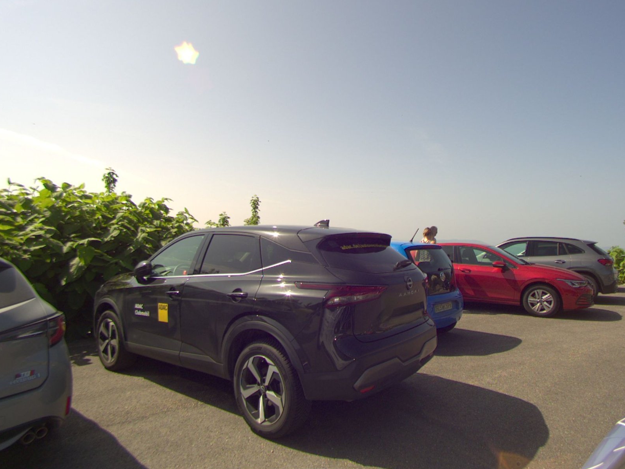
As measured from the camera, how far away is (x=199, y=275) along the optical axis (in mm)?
3783

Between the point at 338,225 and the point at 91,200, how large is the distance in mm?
5656

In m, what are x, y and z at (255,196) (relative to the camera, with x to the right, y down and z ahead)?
(-2.16, -1.41, 14.79)

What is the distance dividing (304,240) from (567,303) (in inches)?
256

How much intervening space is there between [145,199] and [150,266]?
360 cm

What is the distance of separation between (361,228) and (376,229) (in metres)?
0.35

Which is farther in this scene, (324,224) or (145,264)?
(145,264)

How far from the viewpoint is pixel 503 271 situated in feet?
26.1

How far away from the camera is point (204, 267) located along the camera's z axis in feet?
12.1

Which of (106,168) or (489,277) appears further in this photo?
(106,168)

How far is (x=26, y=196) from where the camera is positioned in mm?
6614

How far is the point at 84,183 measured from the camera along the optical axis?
23.0 feet

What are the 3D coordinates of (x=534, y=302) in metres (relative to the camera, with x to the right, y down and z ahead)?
(4.35, 1.28, 7.61)

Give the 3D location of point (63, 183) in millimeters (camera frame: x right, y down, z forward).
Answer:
(-4361, -859, 6867)

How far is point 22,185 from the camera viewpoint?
7005 millimetres

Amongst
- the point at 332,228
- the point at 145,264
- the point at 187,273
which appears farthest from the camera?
the point at 145,264

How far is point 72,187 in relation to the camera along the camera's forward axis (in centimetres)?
710

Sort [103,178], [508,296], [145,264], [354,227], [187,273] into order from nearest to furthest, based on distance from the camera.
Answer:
[354,227], [187,273], [145,264], [508,296], [103,178]

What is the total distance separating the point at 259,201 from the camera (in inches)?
585

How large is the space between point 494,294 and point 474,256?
5.94ft

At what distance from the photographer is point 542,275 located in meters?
7.48

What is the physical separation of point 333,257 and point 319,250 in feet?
0.43

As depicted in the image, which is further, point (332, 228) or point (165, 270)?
point (165, 270)
